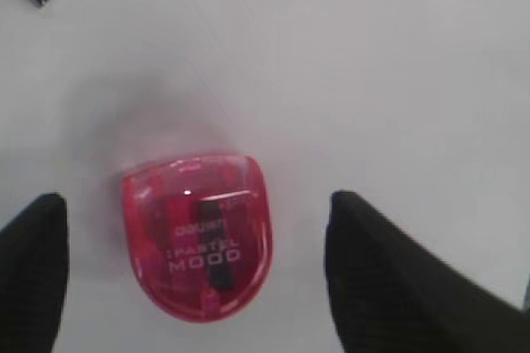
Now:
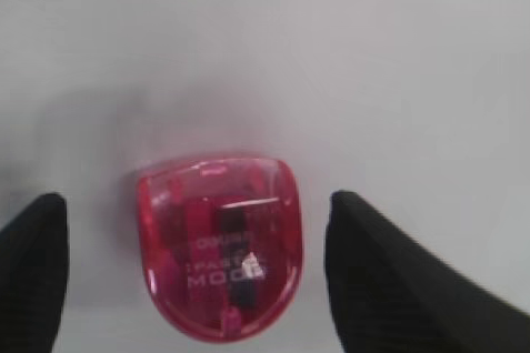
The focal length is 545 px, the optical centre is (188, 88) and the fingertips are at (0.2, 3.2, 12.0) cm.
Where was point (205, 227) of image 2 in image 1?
[183, 217]
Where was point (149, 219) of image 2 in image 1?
[133, 212]
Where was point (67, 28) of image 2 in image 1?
[55, 46]
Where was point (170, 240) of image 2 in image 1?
[152, 230]
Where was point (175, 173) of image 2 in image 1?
[154, 171]
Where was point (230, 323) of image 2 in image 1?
[209, 303]
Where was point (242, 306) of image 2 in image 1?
[220, 288]
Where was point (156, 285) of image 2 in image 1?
[141, 270]
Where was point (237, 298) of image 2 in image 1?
[214, 280]
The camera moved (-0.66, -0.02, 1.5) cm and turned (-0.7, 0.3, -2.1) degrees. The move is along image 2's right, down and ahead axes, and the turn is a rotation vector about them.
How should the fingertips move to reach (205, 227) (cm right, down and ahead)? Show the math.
In image 1: (183, 217)
Lens distortion: small
With the camera's turn undone = (183, 217) rotated by (0.7, -0.3, 2.1) degrees = (176, 210)
Parallax in x = 176 - 205 = -29 px
Pixels from centre = 176 - 188 = -12 px
Depth = (focal length * move right - pixels from centre * move ahead) / parallax = (545 * (-0.66) - (-12) * 1.5) / (-29) = (-359.7 - (-18)) / (-29) = -341.7 / (-29) = 11.8 cm
Right of the camera = (x - centre x) * depth / focal length = (205 - 188) * 11.8 / 545 = 0.4 cm
Down from the camera = (y - centre y) * depth / focal length = (227 - 88) * 11.8 / 545 = 3.0 cm
From the fingertips = (right, down, depth) - fingertips = (0.4, 3.0, 11.8) - (0.2, 3.2, 12.0) = (0.2, -0.2, -0.2) cm
Between the fingers? yes
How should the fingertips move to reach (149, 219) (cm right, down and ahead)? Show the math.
In image 1: (133, 212)
Lens distortion: small
With the camera's turn undone = (133, 212) rotated by (0.7, -0.3, 2.1) degrees = (126, 203)
Parallax in x = 126 - 149 = -23 px
Pixels from centre = 126 - 188 = -62 px
Depth = (focal length * move right - pixels from centre * move ahead) / parallax = (545 * (-0.66) - (-62) * 1.5) / (-23) = (-359.7 - (-93)) / (-23) = -266.7 / (-23) = 11.6 cm
Right of the camera = (x - centre x) * depth / focal length = (149 - 188) * 11.6 / 545 = -0.8 cm
Down from the camera = (y - centre y) * depth / focal length = (219 - 88) * 11.6 / 545 = 2.8 cm
From the fingertips = (right, down, depth) - fingertips = (-0.8, 2.8, 11.6) - (0.2, 3.2, 12.0) = (-1.0, -0.4, -0.4) cm
Between the fingers? yes
